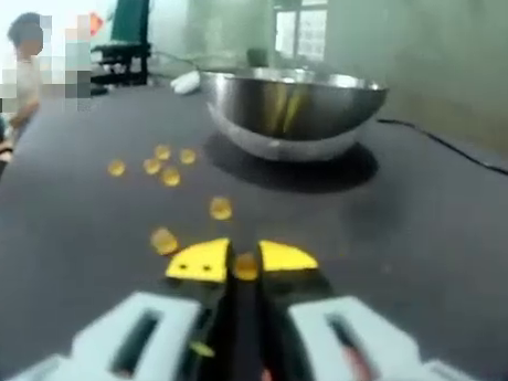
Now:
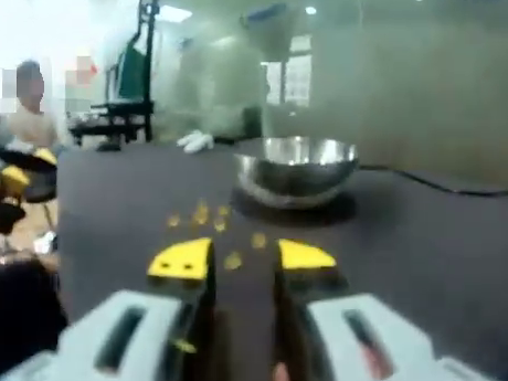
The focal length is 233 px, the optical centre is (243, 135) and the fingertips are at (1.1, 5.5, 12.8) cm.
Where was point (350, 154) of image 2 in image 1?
[371, 85]
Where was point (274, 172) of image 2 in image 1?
[258, 104]
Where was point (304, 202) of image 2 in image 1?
[300, 150]
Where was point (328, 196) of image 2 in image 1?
[335, 146]
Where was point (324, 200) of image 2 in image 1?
[329, 152]
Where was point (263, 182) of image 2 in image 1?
[243, 119]
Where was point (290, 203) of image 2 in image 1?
[281, 151]
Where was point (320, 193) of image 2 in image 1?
[325, 139]
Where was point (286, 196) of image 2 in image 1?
[274, 138]
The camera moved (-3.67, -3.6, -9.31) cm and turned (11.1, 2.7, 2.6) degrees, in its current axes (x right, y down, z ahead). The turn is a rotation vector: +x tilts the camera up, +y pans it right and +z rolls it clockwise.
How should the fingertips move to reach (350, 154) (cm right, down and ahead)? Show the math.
In image 1: (371, 85)
Lens distortion: too large to triangulate
Depth: about 33.2 cm
Right of the camera: about 16.5 cm
Down from the camera: about 2.9 cm
Offset = (right, down, depth) - fingertips = (16.5, 2.9, 33.2) - (1.1, 5.5, 12.8) = (15.4, -2.6, 20.4) cm
Between the fingers? no
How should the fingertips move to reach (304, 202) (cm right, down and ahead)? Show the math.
In image 1: (300, 150)
Lens distortion: too large to triangulate
Depth: about 27.8 cm
Right of the camera: about 7.6 cm
Down from the camera: about 8.5 cm
Offset = (right, down, depth) - fingertips = (7.6, 8.5, 27.8) - (1.1, 5.5, 12.8) = (6.5, 3.0, 15.0) cm
Between the fingers? no
